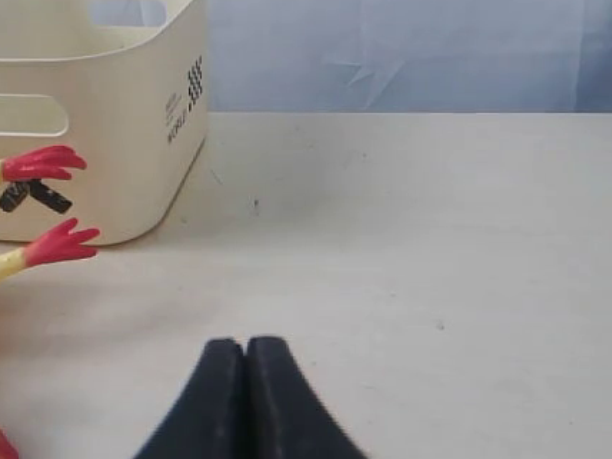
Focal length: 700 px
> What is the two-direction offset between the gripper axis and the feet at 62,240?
Aligning the claw with the feet at 62,240 in the gripper frame takes 10.1 centimeters to the left and 9.0 centimeters down.
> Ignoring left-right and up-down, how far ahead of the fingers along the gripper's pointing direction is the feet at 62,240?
Approximately 26.8 centimeters.
